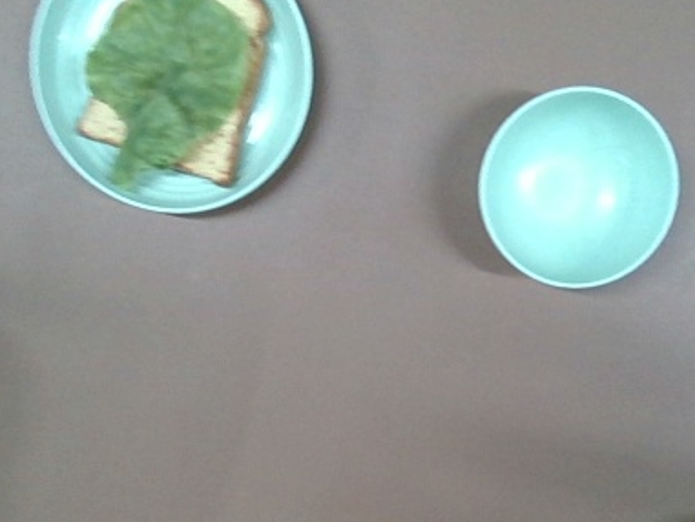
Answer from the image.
Point (x=692, y=97) sits 52.3 centimeters from the camera.
In the real scene, point (x=451, y=435) and point (x=648, y=33) are separated by 33.7 centimeters, point to point.
The camera is separated from point (x=289, y=453) by 56.2 centimeters.
Point (x=41, y=126) is at a depth of 56.2 centimeters.
